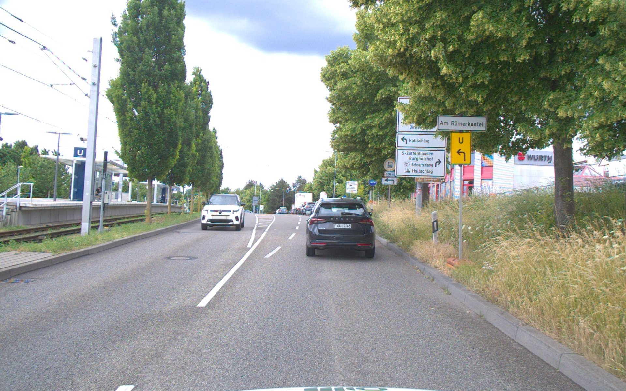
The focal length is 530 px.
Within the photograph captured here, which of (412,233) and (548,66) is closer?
(548,66)

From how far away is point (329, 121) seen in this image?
89.8 ft

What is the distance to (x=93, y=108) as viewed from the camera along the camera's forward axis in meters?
21.3

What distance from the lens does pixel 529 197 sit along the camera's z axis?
55.0 feet

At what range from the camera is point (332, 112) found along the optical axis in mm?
28048

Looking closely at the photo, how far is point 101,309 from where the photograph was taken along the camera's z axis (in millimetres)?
7042

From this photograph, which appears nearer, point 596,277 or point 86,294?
point 596,277

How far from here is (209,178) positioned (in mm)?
47656

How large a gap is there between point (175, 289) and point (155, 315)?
180 centimetres

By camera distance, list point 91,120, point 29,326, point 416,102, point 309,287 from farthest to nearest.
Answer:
point 91,120
point 416,102
point 309,287
point 29,326

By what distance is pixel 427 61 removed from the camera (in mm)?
10129

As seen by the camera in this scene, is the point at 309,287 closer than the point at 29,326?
No

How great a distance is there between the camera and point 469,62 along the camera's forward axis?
1009cm

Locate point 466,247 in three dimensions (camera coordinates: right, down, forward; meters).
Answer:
(3.27, 1.16, 11.66)

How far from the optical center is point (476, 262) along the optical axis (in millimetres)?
8970

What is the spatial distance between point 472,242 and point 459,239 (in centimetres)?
40

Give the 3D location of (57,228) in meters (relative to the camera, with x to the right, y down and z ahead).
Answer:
(-12.51, 1.67, 25.30)

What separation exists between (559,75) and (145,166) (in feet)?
64.8

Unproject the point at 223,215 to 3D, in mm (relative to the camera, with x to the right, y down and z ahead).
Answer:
(-4267, 992, 23789)

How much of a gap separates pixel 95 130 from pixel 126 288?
14520 millimetres

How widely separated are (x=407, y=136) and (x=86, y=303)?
16298 mm

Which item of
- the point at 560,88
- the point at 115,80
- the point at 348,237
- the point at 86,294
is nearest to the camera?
the point at 86,294

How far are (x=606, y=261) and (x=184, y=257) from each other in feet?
31.9
